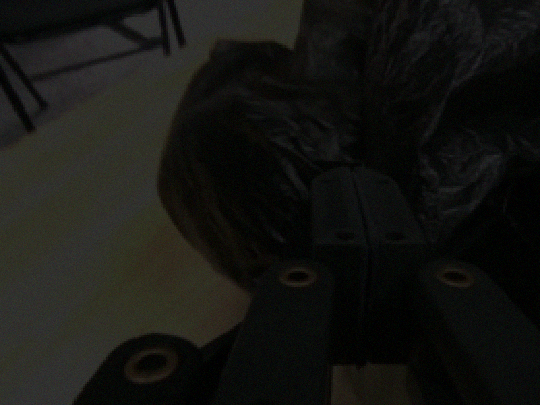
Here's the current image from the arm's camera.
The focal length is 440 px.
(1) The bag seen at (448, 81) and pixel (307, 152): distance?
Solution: Approximately 4.7cm.
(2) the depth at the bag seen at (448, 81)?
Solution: Approximately 11.4cm.
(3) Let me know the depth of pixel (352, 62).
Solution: Approximately 16.6cm.
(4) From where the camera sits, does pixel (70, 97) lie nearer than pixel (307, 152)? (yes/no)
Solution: No.
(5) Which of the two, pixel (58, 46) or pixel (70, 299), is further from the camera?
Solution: Pixel (58, 46).
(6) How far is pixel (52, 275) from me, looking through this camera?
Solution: Approximately 35.1cm.
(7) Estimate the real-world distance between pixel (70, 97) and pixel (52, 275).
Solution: Approximately 133.4cm.
